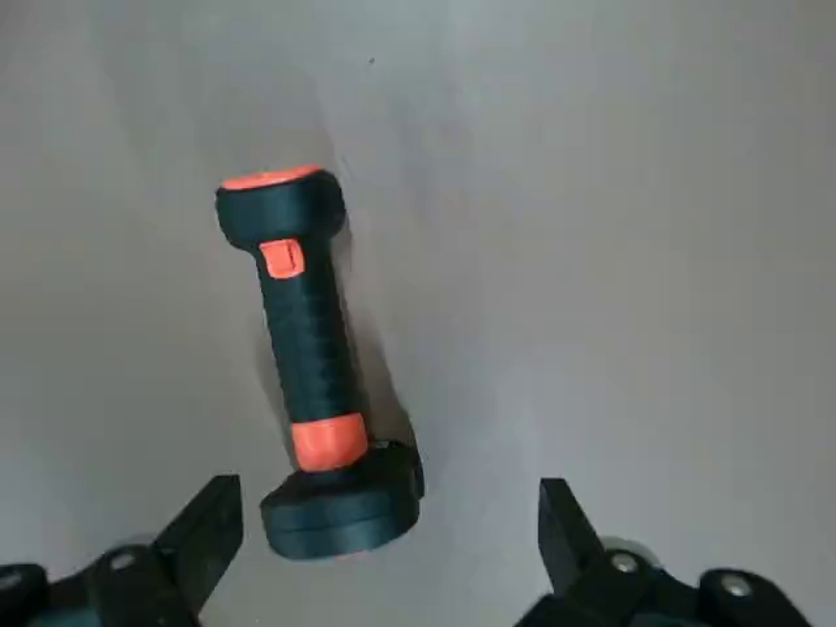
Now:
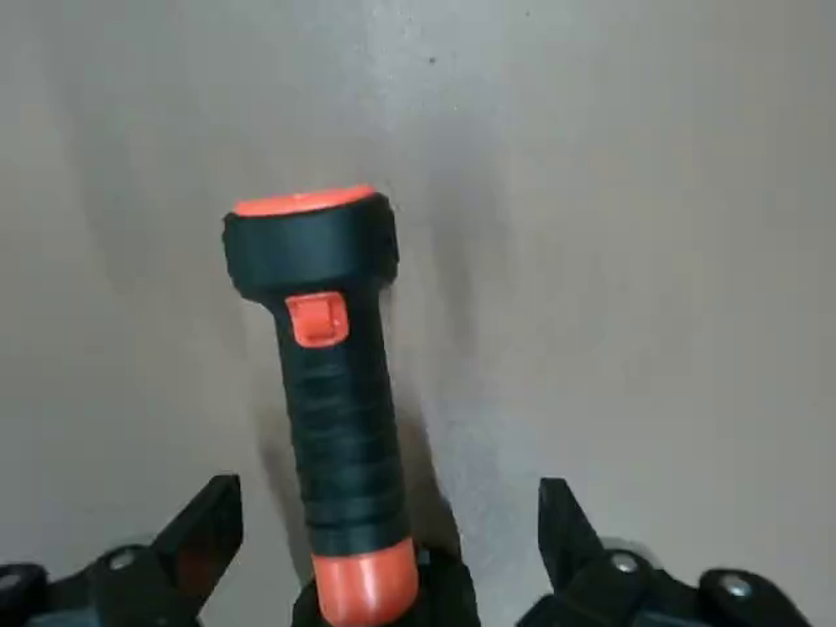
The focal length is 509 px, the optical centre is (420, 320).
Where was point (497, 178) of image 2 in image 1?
[426, 152]
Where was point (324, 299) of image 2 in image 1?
[285, 244]
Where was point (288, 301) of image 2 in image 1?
[260, 246]
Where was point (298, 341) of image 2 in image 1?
[270, 274]
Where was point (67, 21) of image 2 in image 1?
[94, 44]
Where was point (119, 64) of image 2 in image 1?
[134, 75]
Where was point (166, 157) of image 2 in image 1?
[173, 144]
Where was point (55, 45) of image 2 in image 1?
[86, 62]
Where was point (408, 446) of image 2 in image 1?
[368, 361]
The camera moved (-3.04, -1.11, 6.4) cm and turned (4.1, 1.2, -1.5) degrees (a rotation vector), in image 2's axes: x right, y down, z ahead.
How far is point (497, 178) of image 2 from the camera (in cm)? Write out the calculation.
Same point in image 1: (426, 152)
Lens distortion: small
With the camera's turn undone = (426, 152) rotated by (-4.1, -1.2, 1.5) degrees = (419, 192)
Disparity in x = 419 - 497 = -78 px
Pixels from centre = 419 - 420 = -1 px
Depth = (focal length * move right - pixels from centre * move ahead) / disparity = (509 * (-3.04) - (-1) * 6.4) / (-78) = (-1547.36 - (-6.4)) / (-78) = -1540.96 / (-78) = 19.8 cm
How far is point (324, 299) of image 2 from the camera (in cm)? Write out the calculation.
Same point in image 1: (285, 244)
Lens distortion: small
With the camera's turn undone = (285, 244) rotated by (-4.1, -1.2, 1.5) degrees = (276, 277)
Disparity in x = 276 - 324 = -48 px
Pixels from centre = 276 - 420 = -144 px
Depth = (focal length * move right - pixels from centre * move ahead) / disparity = (509 * (-3.04) - (-144) * 6.4) / (-48) = (-1547.36 - (-921.6)) / (-48) = -625.76 / (-48) = 13.0 cm
